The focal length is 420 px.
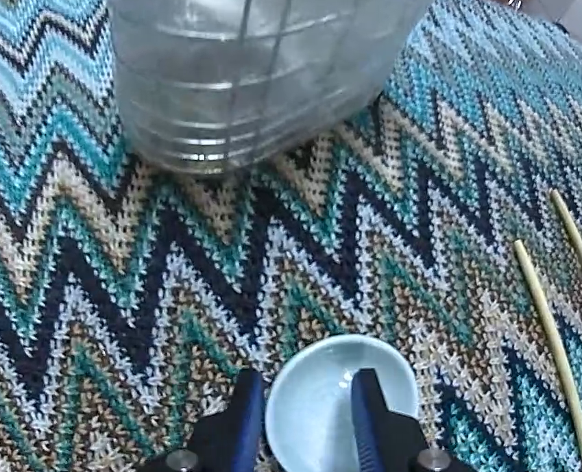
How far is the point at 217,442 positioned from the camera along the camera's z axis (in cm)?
8.7

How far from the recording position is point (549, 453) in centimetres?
14.3

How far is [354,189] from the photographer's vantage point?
19.0 centimetres

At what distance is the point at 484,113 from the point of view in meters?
0.244

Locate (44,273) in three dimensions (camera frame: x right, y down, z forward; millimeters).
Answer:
(-96, 13, 143)

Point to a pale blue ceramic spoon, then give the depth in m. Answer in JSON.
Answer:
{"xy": [325, 412], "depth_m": 0.131}

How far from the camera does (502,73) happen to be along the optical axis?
27.7 centimetres

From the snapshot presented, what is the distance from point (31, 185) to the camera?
0.159 meters

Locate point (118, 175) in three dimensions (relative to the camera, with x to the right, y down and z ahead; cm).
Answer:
(-7.4, -2.7, 17.0)

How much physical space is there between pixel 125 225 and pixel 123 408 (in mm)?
71

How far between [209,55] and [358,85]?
86 mm

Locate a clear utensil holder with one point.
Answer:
(267, 34)

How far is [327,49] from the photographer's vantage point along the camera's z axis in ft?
0.464

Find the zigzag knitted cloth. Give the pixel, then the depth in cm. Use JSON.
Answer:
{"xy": [40, 220], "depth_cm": 15.3}

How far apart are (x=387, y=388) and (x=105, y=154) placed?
15.2 cm

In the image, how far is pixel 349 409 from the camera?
13.3 cm

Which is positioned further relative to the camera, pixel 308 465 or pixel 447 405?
pixel 447 405

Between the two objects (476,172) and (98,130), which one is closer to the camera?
(98,130)

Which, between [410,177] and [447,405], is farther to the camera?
[410,177]

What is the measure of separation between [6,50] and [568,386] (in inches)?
14.18
